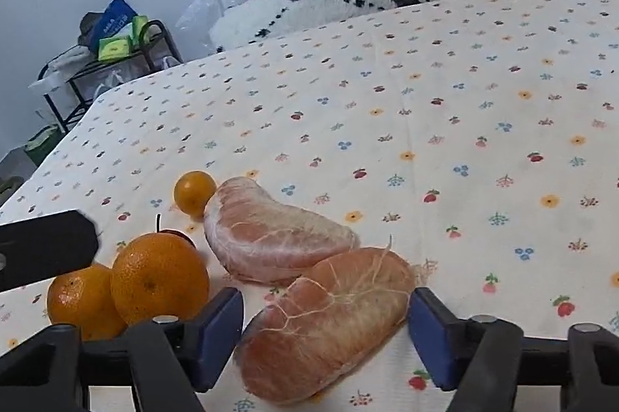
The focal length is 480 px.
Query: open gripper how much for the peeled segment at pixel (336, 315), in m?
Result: 0.036
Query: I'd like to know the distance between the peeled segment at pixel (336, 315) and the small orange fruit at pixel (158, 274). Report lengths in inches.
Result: 2.7
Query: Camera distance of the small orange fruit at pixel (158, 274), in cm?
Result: 17.2
